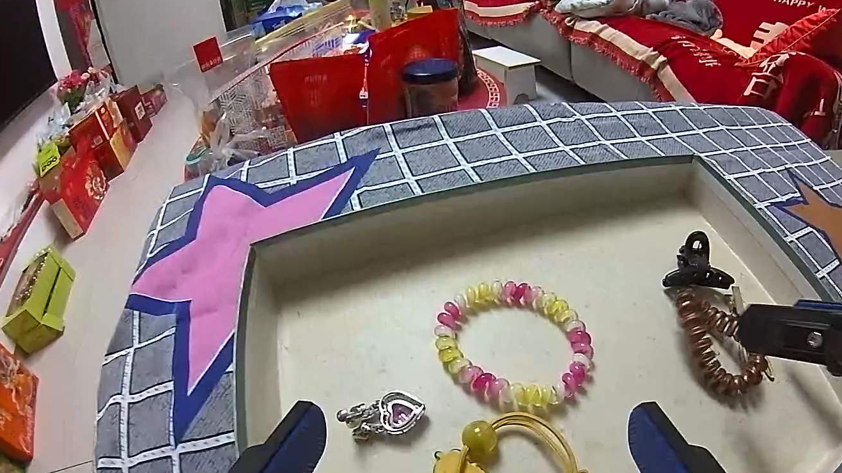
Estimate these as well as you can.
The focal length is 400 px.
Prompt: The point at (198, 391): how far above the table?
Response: ~0.000 m

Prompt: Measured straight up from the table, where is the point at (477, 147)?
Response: ~0.000 m

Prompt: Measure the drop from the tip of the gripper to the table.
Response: ~0.034 m

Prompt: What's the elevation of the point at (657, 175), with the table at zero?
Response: ~0.024 m

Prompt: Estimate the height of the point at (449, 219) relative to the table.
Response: ~0.022 m

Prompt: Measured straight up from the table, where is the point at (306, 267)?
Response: ~0.017 m

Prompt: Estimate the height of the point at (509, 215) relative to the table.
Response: ~0.017 m

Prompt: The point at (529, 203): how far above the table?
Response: ~0.022 m

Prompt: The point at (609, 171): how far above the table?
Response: ~0.032 m

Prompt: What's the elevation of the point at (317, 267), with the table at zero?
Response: ~0.015 m

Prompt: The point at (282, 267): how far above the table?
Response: ~0.021 m

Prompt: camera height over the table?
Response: ~0.157 m

